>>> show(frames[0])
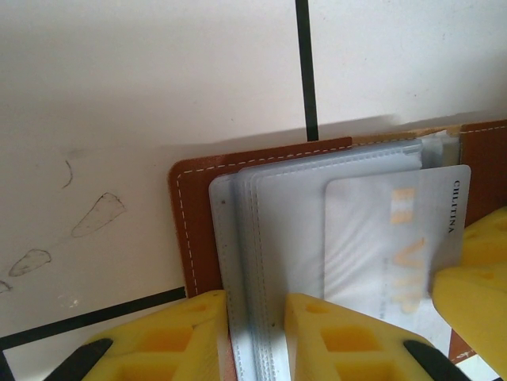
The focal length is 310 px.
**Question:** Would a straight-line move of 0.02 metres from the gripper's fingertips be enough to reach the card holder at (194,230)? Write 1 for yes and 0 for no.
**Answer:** 0

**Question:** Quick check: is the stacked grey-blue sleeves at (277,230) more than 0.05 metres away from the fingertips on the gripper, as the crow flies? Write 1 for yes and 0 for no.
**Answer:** 0

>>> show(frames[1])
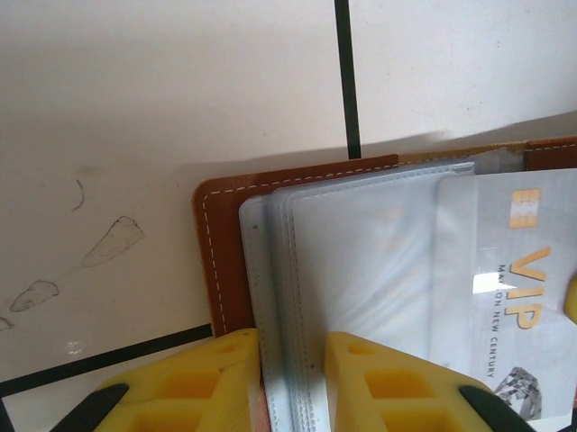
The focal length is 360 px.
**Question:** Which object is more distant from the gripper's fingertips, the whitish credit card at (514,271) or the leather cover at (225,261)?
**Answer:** whitish credit card

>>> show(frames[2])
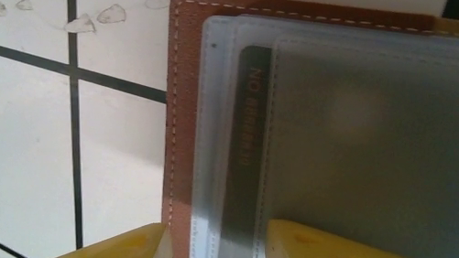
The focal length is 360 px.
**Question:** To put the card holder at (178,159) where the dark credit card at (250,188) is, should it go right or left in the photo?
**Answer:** right

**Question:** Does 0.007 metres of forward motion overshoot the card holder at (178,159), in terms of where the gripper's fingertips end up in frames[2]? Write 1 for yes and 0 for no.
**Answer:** 0

